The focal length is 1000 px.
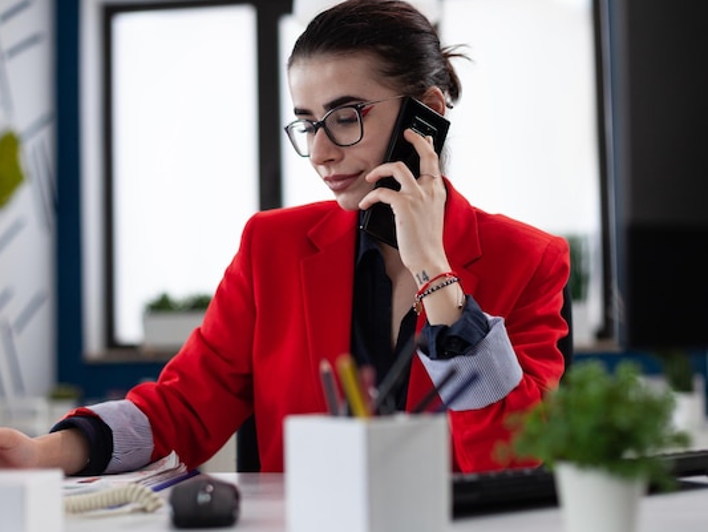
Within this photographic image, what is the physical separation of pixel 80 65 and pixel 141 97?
291 millimetres

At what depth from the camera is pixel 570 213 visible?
4.21 meters

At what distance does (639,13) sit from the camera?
0.81m

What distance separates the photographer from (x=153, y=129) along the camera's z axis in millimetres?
4482

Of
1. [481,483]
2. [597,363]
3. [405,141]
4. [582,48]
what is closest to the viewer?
[597,363]

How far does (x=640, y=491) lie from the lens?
2.21ft

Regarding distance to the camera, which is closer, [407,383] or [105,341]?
[407,383]

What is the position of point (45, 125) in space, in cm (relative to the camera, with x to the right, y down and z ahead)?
(-132, -60, 431)

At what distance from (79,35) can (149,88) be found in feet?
1.22

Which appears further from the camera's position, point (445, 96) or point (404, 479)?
point (445, 96)

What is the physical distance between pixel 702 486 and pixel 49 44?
392cm

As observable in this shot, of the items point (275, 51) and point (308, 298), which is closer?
point (308, 298)

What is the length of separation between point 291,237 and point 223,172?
2.88 m

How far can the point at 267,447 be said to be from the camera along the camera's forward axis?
149 cm

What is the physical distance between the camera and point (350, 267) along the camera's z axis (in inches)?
60.4

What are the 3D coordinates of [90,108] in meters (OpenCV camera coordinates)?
(-1.16, -0.69, 4.43)

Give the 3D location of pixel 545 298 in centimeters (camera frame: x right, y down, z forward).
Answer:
(28, 5, 147)

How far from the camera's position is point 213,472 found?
1469 millimetres

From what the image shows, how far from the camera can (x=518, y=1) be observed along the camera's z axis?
4.25 m

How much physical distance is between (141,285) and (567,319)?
321 centimetres

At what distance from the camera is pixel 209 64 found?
14.6 feet

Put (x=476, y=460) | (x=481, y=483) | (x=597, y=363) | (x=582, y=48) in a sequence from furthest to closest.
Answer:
(x=582, y=48) > (x=476, y=460) > (x=481, y=483) > (x=597, y=363)

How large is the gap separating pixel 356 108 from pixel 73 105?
3203 mm
